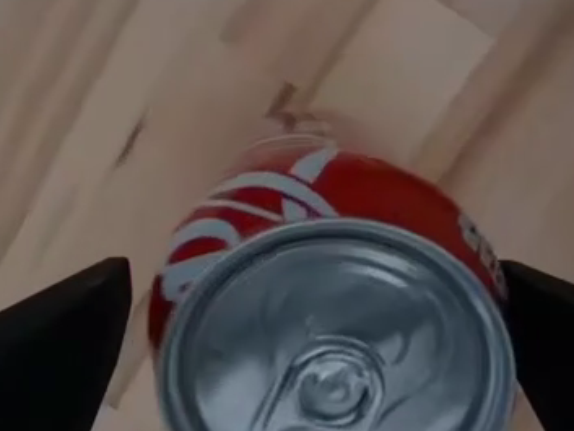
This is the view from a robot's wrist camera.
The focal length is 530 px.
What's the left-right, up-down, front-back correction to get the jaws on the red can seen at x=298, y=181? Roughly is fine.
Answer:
Left by 0 cm, up by 3 cm and back by 1 cm.
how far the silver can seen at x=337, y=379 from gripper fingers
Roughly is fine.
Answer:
3 cm.
